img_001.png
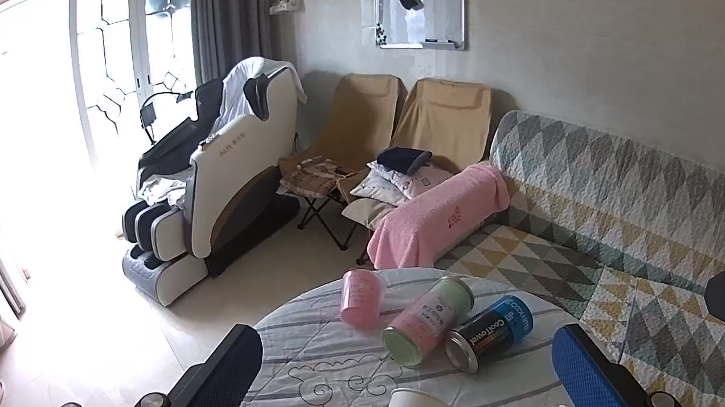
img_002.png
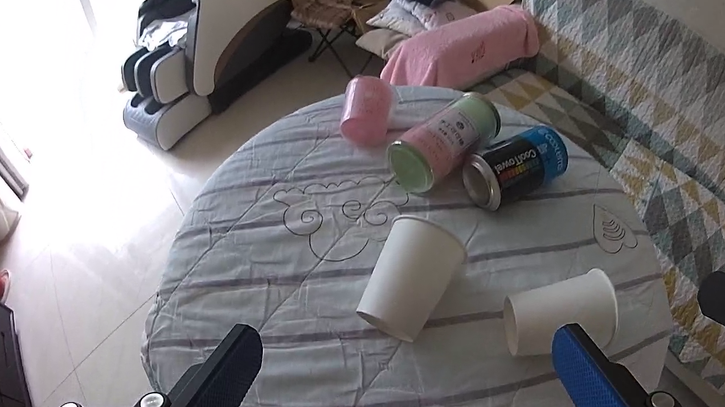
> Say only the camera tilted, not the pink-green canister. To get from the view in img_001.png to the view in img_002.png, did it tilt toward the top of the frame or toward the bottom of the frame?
toward the bottom of the frame
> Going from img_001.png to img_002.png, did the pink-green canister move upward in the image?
yes
